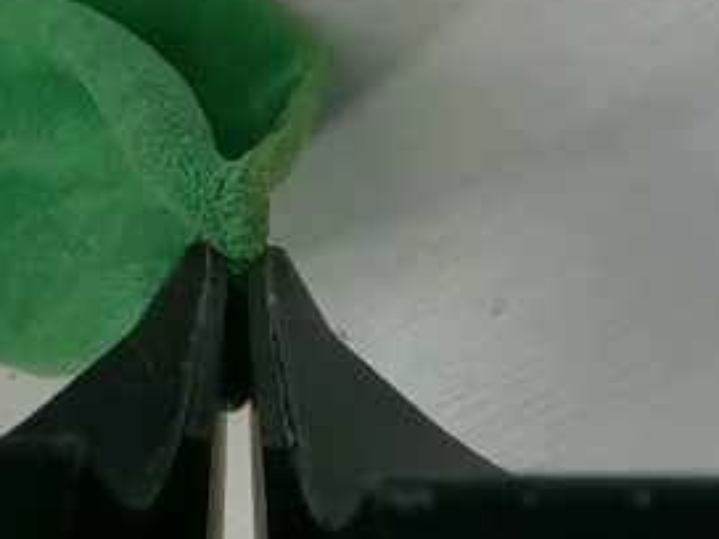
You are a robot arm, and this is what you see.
Relative to the camera, the surface at (437, 67) sits at a depth of 0.256 meters.
The scene depth at the surface at (492, 154) is 0.260 meters.
From the viewpoint of this photo, the surface at (429, 220) is 0.270 meters away.
The surface at (701, 416) is at a depth of 0.267 meters.
As the crow flies, the surface at (59, 233) to the surface at (167, 35) is 0.065 meters.
The segment joining the surface at (379, 22) and the surface at (437, 67) has a length of 0.018 meters.
